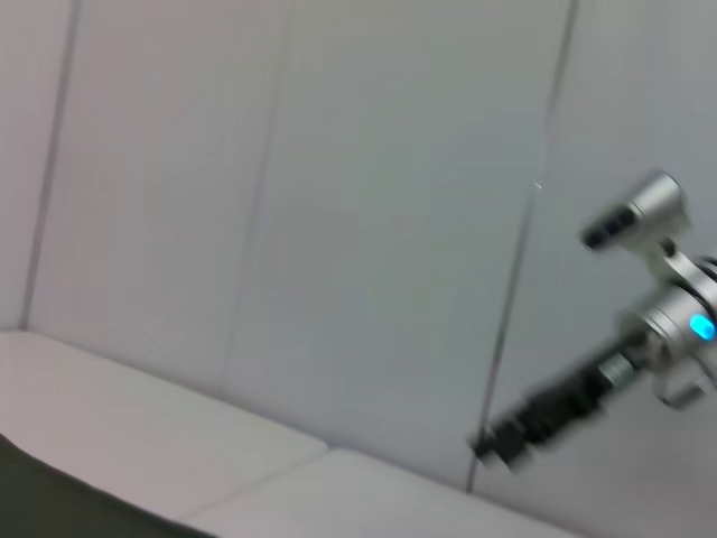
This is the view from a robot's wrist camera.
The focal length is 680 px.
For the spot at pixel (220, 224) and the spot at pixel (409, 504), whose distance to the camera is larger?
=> Of the pair the spot at pixel (220, 224) and the spot at pixel (409, 504), the one farther out is the spot at pixel (220, 224).
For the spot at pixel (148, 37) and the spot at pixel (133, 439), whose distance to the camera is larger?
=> Of the pair the spot at pixel (148, 37) and the spot at pixel (133, 439), the one farther out is the spot at pixel (148, 37).
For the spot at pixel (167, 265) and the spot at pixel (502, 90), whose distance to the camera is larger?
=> Of the pair the spot at pixel (167, 265) and the spot at pixel (502, 90), the one farther out is the spot at pixel (167, 265).
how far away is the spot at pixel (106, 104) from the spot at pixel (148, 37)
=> The direct distance between the spot at pixel (148, 37) and the spot at pixel (106, 104) works out to 5.0 inches.
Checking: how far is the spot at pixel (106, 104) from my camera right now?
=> The camera sees the spot at pixel (106, 104) at a depth of 43.3 inches.
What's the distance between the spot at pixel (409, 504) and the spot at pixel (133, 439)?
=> The distance of the spot at pixel (409, 504) from the spot at pixel (133, 439) is about 12.7 inches.
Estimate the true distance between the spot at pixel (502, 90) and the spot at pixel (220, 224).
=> Taking depth into account, the spot at pixel (502, 90) and the spot at pixel (220, 224) are 17.6 inches apart.
